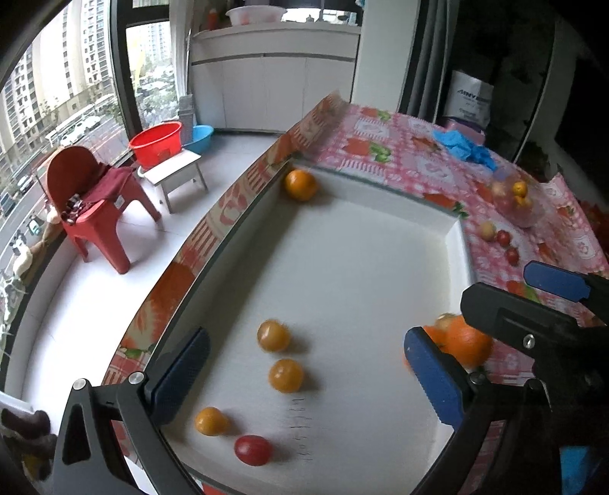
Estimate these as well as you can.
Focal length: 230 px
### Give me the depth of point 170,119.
51.6 in

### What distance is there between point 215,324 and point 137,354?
2.7 in

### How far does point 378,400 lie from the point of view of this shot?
5.6 in

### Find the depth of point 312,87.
45.2 in

